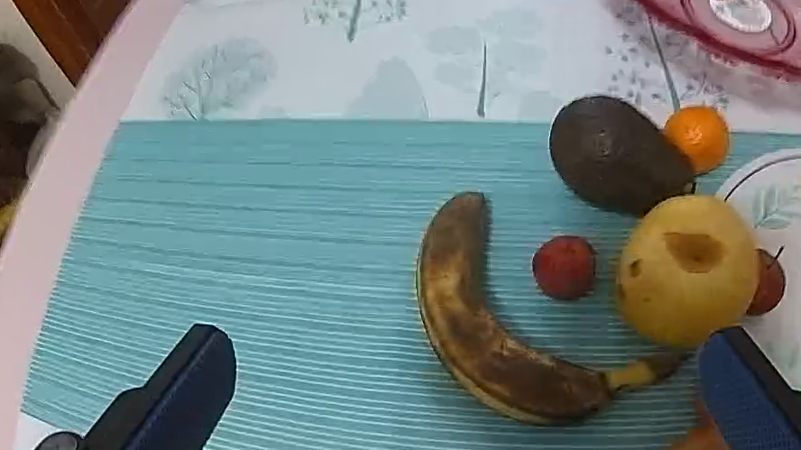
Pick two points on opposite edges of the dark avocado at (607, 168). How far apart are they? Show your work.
Physical size ~ 5.5 cm
Endpoints: (579, 196), (654, 124)
Size in the image = sqrt((654 - 579)**2 + (196 - 124)**2) = 104 px
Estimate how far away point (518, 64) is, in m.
0.370
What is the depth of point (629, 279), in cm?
23.4
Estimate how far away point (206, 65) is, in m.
0.396
